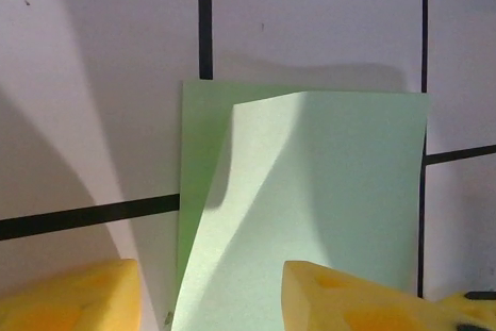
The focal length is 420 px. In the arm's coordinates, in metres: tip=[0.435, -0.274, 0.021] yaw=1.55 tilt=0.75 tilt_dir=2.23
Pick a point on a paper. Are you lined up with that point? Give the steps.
Paper: at (317, 169)
Going straight down, the gripper lands at: (184, 266)
Gap right in the picture ≈ 0.047 m
Gap up in the picture ≈ 0.021 m
Picture right, in the arm's axes = (cos(yaw), sin(yaw)) = (cos(1.55), sin(1.55)) = (0.021, 1.000)
Picture up, in the arm's axes = (-sin(yaw), cos(yaw)) = (-1.000, 0.021)
Move = gap right · picture right + gap up · picture up = 0.047 · (0.021, 1.000) + 0.021 · (-1.000, 0.021) = (-0.020, 0.047) m
New position = tip + move = (0.435, -0.274) + (-0.020, 0.047) = (0.415, -0.227) m
Length of the move = √((-0.020)² + 0.047²) = 0.051 m
Lined up (within 0.02 m)? 0.051 ≥ 0.02, so no
